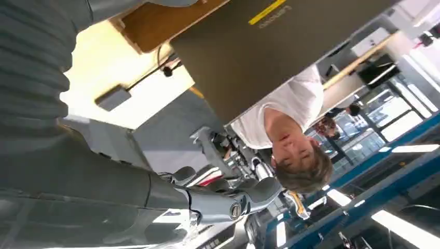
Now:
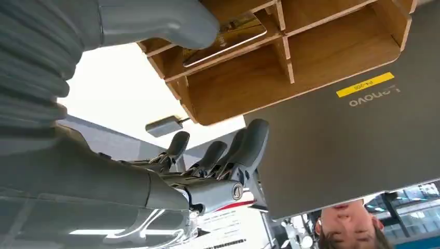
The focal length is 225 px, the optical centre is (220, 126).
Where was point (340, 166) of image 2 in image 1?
[261, 71]
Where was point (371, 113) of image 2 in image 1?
[276, 29]
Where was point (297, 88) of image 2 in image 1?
[209, 7]
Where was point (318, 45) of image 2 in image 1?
out of view
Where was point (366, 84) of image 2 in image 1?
[268, 10]
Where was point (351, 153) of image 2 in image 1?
[267, 60]
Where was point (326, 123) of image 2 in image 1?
[246, 46]
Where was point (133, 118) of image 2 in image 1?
[79, 93]
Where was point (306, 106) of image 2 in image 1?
[229, 39]
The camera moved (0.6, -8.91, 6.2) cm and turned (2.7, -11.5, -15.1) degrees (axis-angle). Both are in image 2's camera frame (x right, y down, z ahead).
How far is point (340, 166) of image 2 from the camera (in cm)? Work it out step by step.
Same point in image 1: (261, 71)
Lens distortion: small
Corrected for the turn = (261, 71) rotated by (-2.7, 11.5, 15.1) degrees = (322, 98)
Disparity in y = 98 - 166 = -68 px
Pixels from centre = 98 - 126 = -28 px
Depth = (focal length · move down - pixels from centre · move ahead) / disparity = (225 · (-8.91) - (-28) · 6.2) / (-68) = (-2004.75 - (-173.6)) / (-68) = -1831.15 / (-68) = 26.9 cm
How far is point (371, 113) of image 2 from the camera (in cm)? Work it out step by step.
Same point in image 1: (276, 29)
Lens distortion: small
Corrected for the turn = (276, 29) rotated by (-2.7, 11.5, 15.1) degrees = (350, 59)
Disparity in y = 59 - 113 = -54 px
Pixels from centre = 59 - 126 = -67 px
Depth = (focal length · move down - pixels from centre · move ahead) / disparity = (225 · (-8.91) - (-67) · 6.2) / (-54) = (-2004.75 - (-415.4)) / (-54) = -1589.35 / (-54) = 29.4 cm
